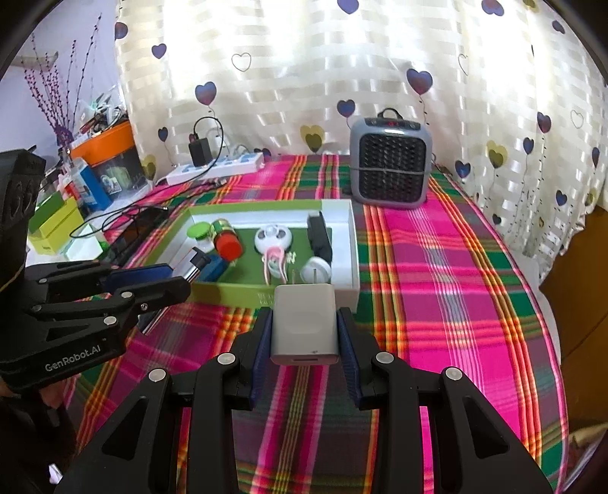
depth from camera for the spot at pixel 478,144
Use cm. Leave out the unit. 41.4
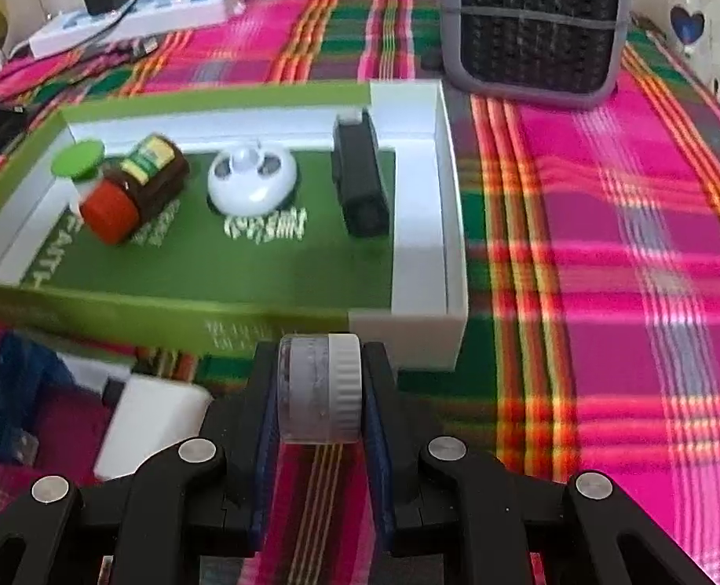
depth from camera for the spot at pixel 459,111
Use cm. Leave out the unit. 27.6
